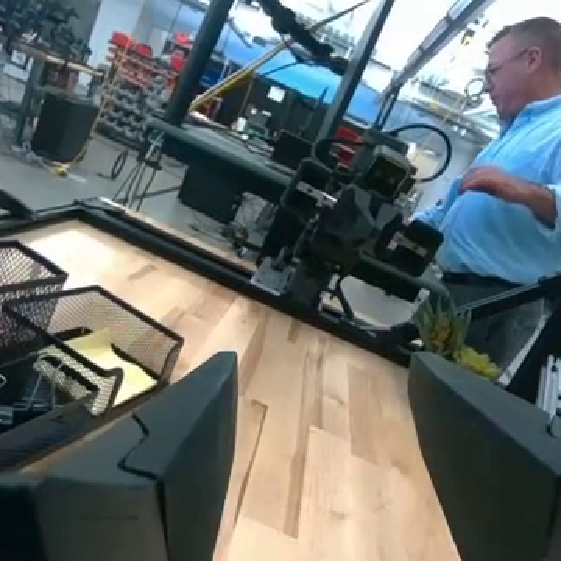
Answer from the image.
the organizer at [91, 326] distance along gripper axis: 26.1 cm
left or right the organizer at [91, 326]: Left
